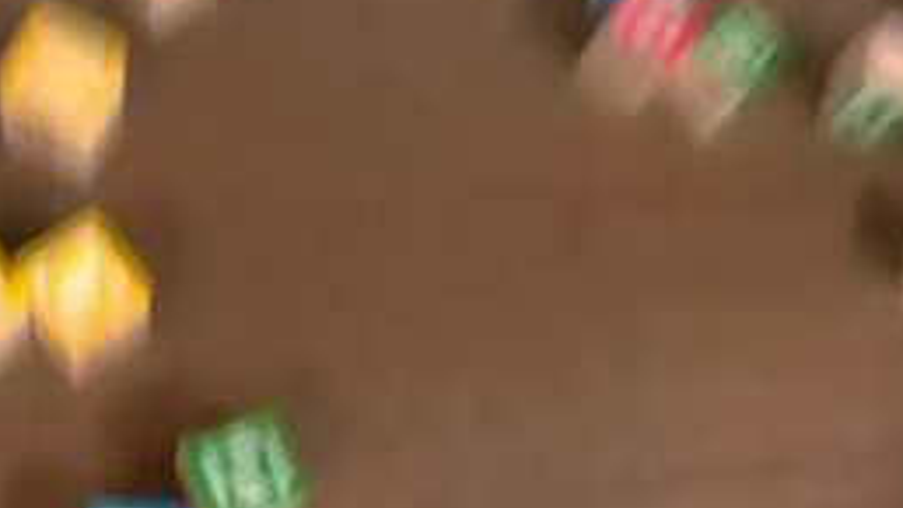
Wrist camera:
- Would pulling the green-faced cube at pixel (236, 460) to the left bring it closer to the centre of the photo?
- no
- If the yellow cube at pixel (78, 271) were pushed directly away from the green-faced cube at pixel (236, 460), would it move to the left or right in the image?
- left
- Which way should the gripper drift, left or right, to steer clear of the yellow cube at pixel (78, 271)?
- right
